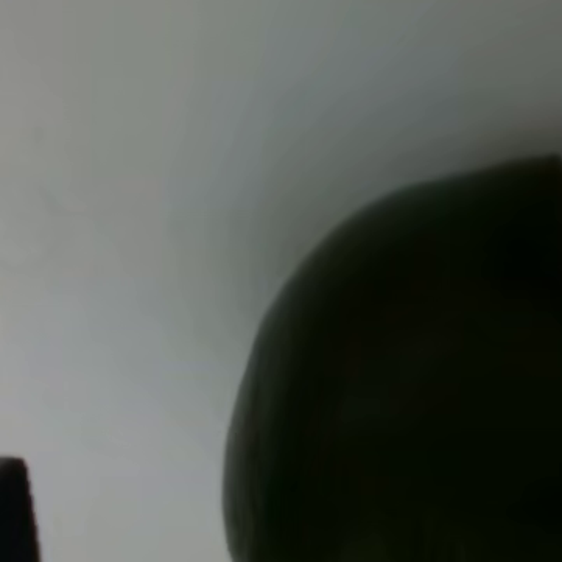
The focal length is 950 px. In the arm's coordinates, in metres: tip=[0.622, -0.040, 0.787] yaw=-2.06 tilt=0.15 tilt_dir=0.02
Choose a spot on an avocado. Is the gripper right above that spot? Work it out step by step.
Avocado: at (439, 447)
Going straight down, the gripper lands at: (385, 465)
Offset right in the image ≈ 0.007 m
Offset up in the image ≈ 0.002 m
Image right, in the arm's axes = (cos(yaw), sin(yaw)) = (cos(-2.06), sin(-2.06)) = (-0.470, -0.883)
Image up, in the arm's axes = (-sin(yaw), cos(yaw)) = (0.883, -0.470)
Move = offset right × image right + offset up × image up = 0.007 × (-0.470, -0.883) + 0.002 × (0.883, -0.470) = (-0.002, -0.007) m
New position = tip + move = (0.622, -0.040) + (-0.002, -0.007) = (0.620, -0.047) m
Length of the move = √((-0.002)² + (-0.007)²) = 0.007 m
Lined up (within 0.02 m)? 0.007 < 0.02, so yes
